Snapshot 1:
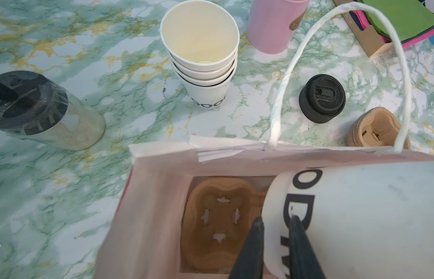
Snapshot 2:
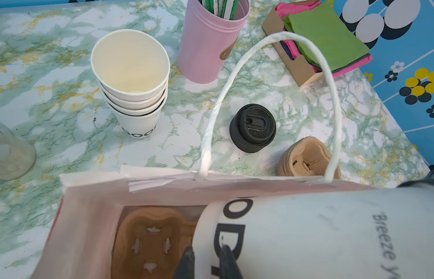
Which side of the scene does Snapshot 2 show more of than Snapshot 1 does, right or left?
right
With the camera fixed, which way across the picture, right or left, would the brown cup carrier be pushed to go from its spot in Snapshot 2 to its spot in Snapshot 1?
right
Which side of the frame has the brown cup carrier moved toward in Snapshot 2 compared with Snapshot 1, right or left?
left
